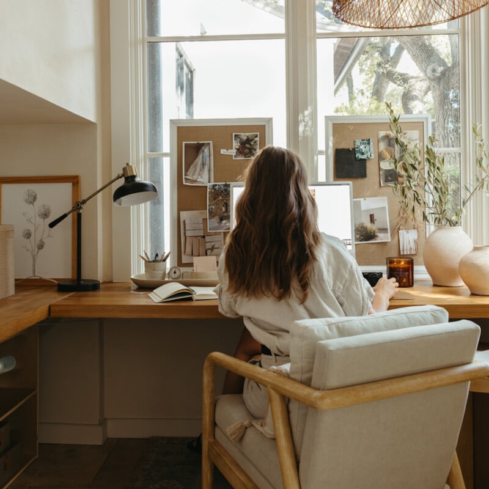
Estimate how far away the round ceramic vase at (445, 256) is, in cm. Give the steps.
Endpoints: (448, 226), (448, 286)
Physical size ≈ 26.5 cm
Size in pixels = 286 − 226 = 60 px
Focal length ≈ 530 px
Distance from the camera = focal length × physical size / size in pixels = 530 × 26.5 / 60 = 234.1 cm
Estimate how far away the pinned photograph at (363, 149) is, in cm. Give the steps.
Endpoints: (365, 138), (365, 160)
Physical size ≈ 10.8 cm
Size in pixels = 160 − 138 = 22 px
Distance from the camera = focal length × physical size / size in pixels = 530 × 10.8 / 22 = 260.2 cm
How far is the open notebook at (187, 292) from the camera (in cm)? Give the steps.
Endpoints: (148, 294), (214, 289)
Physical size ≈ 26.2 cm
Size in pixels = √((214 − 148)² + (294 − 289)²) = 66 px
Distance from the camera = focal length × physical size / size in pixels = 530 × 26.2 / 66 = 210.4 cm
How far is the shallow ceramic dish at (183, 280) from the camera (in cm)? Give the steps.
Endpoints: (131, 282), (217, 278)
Physical size ≈ 38.0 cm
Size in pixels = √((217 − 131)² + (282 − 278)²) = 86 px
Distance from the camera = focal length × physical size / size in pixels = 530 × 38.0 / 86 = 234.2 cm
